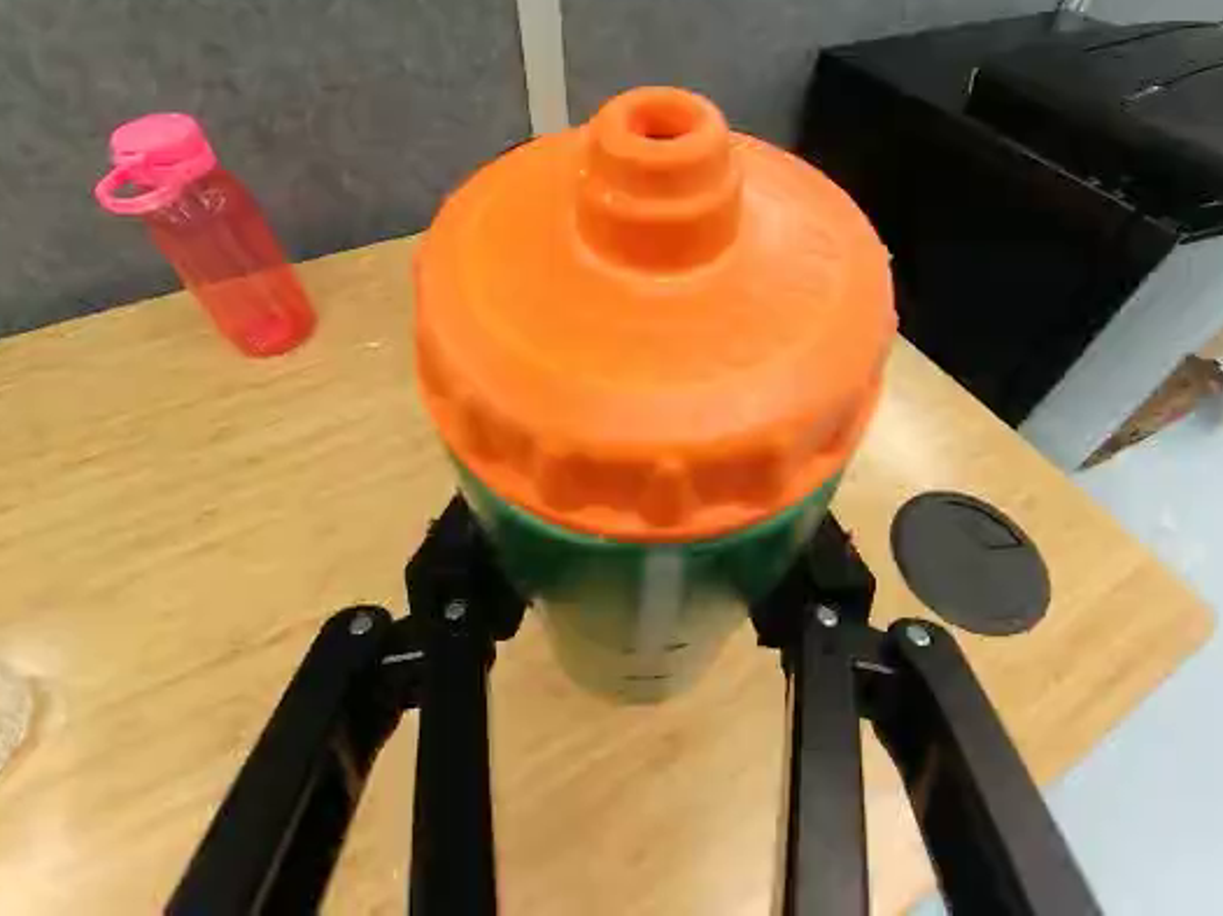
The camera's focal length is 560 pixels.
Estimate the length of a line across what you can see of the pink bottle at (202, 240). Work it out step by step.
Physical span ≈ 7.0 cm
Endpoints: (174, 268), (250, 196)
Apparent span = √((250 - 174)² + (268 - 196)²) = 105 px
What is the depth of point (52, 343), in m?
0.45
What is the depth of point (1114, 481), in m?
1.19
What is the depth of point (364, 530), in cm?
35.1
